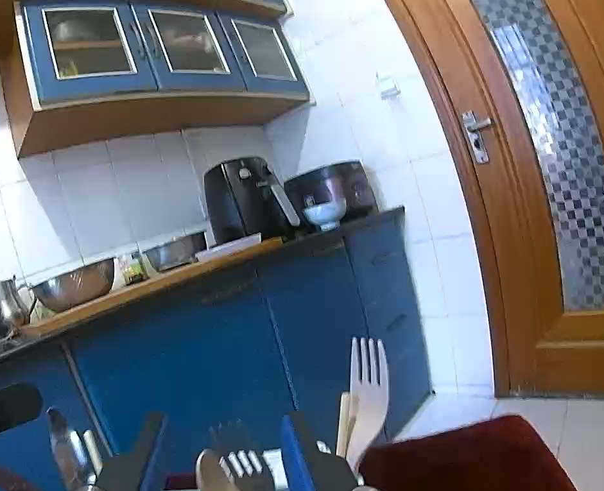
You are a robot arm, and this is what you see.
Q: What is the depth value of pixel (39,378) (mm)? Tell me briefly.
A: The depth of pixel (39,378) is 519 millimeters.
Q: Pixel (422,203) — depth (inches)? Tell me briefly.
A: Relative to the camera, pixel (422,203) sits at a depth of 57.1 inches.
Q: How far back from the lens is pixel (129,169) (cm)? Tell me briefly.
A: Pixel (129,169) is at a depth of 126.7 centimeters.
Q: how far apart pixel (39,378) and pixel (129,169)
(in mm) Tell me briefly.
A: Pixel (39,378) and pixel (129,169) are 910 millimeters apart.
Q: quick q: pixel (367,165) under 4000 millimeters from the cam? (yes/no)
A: Yes
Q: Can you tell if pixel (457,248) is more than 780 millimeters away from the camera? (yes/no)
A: Yes
